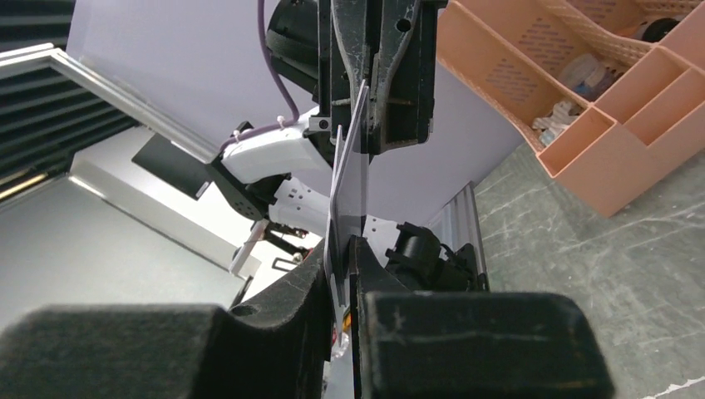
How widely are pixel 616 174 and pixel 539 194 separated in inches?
6.80

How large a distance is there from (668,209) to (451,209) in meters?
0.45

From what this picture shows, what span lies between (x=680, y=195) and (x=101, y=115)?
4.02 meters

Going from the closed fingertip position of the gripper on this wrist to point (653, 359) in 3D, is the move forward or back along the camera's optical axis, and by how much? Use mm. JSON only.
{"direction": "forward", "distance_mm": 151}

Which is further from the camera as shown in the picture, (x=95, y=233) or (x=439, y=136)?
(x=95, y=233)

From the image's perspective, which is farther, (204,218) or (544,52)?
(204,218)

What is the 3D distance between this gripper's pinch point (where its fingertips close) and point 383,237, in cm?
38.5

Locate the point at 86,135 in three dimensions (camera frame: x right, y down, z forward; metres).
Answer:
(-2.463, -0.559, 3.220)

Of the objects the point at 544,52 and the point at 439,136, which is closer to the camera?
the point at 544,52

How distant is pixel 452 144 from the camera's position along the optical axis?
76.1cm

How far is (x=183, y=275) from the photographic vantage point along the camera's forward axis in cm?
315.6

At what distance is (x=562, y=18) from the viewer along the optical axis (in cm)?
58.3

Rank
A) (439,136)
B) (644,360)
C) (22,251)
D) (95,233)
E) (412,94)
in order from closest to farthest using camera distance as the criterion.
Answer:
1. (412,94)
2. (644,360)
3. (439,136)
4. (22,251)
5. (95,233)

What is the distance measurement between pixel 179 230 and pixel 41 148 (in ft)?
4.04

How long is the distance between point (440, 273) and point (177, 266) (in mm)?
3193

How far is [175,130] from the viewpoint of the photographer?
2.711 ft

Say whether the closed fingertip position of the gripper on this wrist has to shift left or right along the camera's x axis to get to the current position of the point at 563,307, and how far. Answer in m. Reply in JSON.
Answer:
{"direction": "right", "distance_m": 0.025}

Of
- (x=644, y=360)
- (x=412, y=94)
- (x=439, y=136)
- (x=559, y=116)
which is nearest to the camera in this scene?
(x=412, y=94)

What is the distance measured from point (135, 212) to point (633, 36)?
373.0 centimetres

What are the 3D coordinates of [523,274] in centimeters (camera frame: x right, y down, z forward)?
(22.6, 10.6, 49.4)

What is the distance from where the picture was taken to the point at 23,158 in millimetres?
2793

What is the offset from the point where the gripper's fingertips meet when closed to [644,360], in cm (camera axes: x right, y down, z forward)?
(25.0, 12.0, 15.6)

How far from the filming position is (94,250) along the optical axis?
2.92 meters

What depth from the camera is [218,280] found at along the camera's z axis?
328.0cm

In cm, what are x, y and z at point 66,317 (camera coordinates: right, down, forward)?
(-2.7, 1.1, 3.3)

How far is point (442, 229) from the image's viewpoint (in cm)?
78.5

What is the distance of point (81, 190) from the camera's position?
3211mm
